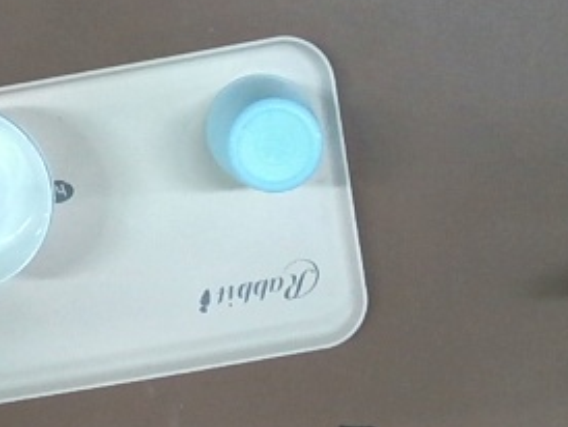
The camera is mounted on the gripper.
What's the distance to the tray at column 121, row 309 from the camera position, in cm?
Around 56.6 cm
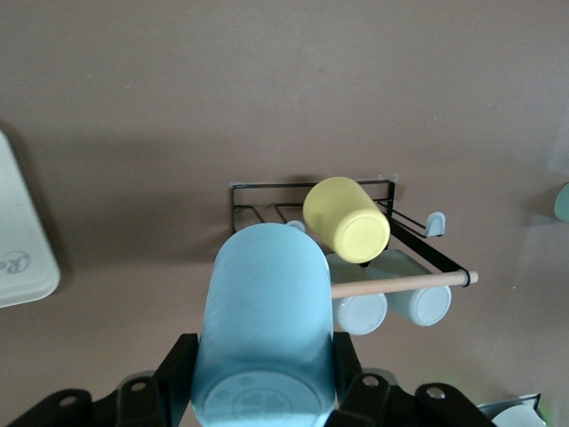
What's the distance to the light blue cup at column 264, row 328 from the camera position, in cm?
Around 12.8 cm
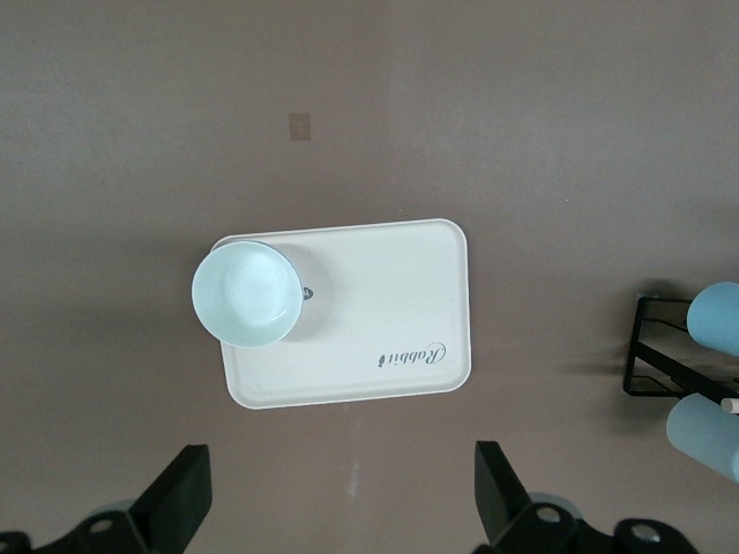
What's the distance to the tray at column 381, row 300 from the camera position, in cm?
Around 55.0 cm
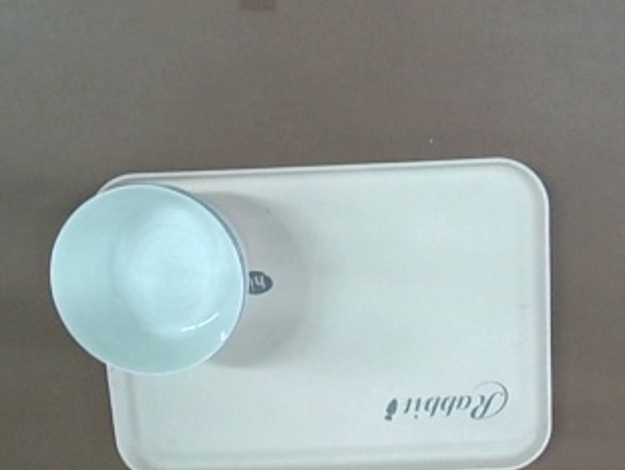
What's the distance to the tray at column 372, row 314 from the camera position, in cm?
Around 53.4 cm
